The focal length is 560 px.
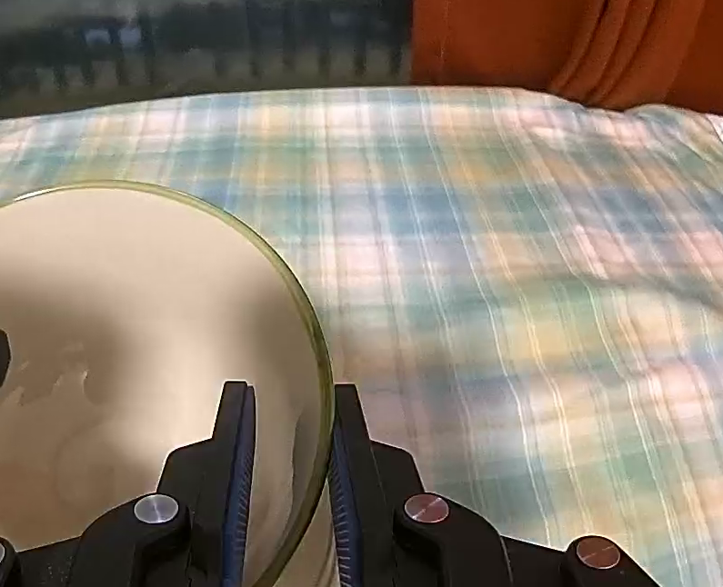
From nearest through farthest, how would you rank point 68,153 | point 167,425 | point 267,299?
point 267,299
point 167,425
point 68,153

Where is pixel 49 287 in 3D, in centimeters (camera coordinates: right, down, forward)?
(-8.7, -0.1, 14.0)

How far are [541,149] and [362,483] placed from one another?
18.38 inches

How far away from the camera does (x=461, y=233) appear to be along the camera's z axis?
40.9cm

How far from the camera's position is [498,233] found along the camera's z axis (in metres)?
0.411

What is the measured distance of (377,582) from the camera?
70mm

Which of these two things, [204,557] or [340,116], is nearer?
[204,557]

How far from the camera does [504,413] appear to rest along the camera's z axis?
0.299 m

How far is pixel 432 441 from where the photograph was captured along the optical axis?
0.943 ft

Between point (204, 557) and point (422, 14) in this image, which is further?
point (422, 14)

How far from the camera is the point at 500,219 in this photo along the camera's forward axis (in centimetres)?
42.2

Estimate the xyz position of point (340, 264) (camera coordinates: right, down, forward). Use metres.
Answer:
(-0.014, -0.019, 0.378)

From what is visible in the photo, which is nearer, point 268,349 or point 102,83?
point 268,349

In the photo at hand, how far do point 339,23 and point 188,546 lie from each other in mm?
709

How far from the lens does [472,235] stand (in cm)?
40.8

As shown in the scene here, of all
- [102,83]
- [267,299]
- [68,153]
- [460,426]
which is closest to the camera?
[267,299]

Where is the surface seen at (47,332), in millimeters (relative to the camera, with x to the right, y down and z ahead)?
(-90, 12, 144)

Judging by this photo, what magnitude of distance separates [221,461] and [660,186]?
511 millimetres

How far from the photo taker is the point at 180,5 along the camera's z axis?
2.043 feet

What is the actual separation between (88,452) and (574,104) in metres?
0.560

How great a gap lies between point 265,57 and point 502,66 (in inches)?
12.68

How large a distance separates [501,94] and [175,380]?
1.605 feet

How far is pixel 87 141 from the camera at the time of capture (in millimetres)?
473
